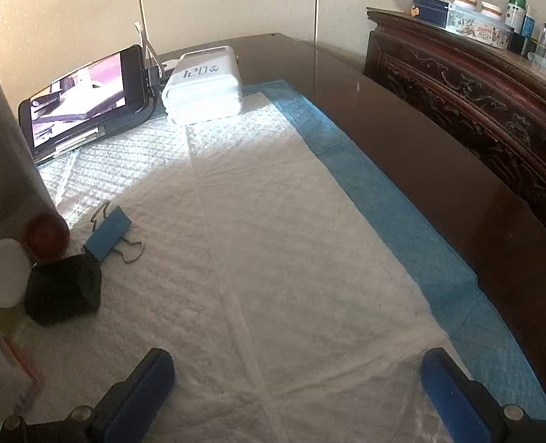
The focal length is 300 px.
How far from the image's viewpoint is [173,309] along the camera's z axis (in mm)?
124

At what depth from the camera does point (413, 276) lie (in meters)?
0.127

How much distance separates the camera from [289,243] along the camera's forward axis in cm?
14.6

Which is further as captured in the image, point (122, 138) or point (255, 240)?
point (122, 138)

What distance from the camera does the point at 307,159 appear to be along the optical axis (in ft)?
0.646

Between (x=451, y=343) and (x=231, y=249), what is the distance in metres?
0.114

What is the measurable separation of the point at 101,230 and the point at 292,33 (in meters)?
0.651

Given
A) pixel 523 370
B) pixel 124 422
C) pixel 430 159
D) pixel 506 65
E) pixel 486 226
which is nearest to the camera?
pixel 124 422

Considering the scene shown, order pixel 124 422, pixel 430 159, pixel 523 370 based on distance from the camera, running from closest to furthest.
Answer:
pixel 124 422
pixel 523 370
pixel 430 159

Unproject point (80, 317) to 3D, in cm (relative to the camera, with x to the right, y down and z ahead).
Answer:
(-10.0, 4.5, 12.3)

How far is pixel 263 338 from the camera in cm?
11.3

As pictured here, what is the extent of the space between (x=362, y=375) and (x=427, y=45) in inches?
24.21

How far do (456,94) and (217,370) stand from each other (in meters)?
0.570

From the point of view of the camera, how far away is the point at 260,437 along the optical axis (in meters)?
0.084

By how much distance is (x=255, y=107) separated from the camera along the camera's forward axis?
0.261m

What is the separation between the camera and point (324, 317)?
0.117 meters

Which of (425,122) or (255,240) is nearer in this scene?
(255,240)

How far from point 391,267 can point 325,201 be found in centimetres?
5.4

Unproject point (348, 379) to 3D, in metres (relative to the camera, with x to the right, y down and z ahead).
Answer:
(0.028, 0.060, 0.098)

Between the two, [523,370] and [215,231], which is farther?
[215,231]

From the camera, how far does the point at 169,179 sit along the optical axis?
0.638 feet

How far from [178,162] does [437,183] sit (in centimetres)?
18.2

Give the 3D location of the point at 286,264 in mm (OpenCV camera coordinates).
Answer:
(6, 20, 137)
